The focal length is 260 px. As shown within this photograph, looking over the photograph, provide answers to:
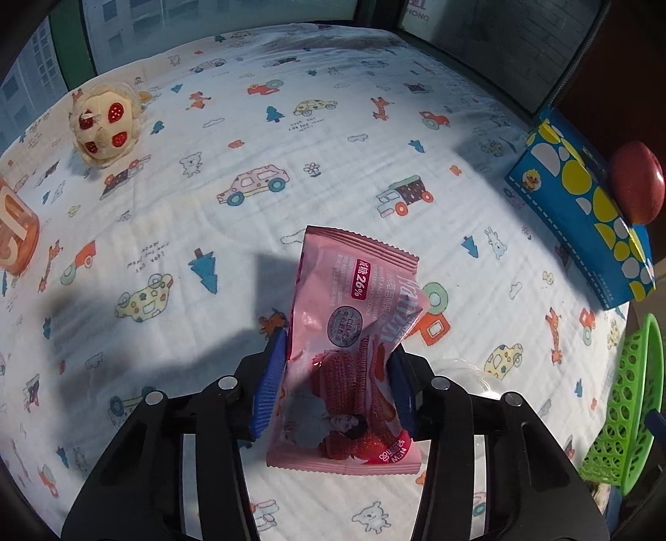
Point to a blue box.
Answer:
[583,207]

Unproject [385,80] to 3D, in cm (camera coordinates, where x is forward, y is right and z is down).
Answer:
(27.5, 6.9, -25.6)

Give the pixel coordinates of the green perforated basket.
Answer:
(628, 395)

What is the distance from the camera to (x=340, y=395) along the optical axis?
0.351 ft

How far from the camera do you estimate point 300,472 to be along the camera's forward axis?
0.106 meters

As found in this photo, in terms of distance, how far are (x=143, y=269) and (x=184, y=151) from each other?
4.45 inches

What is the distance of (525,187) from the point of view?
0.207 metres

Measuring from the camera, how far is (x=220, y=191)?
168 mm

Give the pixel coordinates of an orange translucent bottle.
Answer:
(16, 237)

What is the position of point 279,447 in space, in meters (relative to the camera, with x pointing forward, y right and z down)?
(0.098, -0.026, 0.084)

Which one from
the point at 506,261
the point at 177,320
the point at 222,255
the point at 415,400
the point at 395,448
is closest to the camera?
the point at 415,400

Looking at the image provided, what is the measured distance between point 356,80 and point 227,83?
16.2cm

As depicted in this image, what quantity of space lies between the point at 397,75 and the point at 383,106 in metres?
0.122

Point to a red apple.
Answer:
[637,187]

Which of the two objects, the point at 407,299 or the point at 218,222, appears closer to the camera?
the point at 407,299

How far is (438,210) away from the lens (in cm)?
18.8

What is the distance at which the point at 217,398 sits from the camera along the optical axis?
0.067 m

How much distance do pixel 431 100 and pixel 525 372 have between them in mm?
327

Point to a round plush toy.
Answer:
[104,124]

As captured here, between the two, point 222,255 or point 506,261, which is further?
point 506,261

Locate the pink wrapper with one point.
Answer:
(354, 333)

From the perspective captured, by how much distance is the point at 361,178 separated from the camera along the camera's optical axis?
189 mm

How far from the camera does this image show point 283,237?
6.31 inches
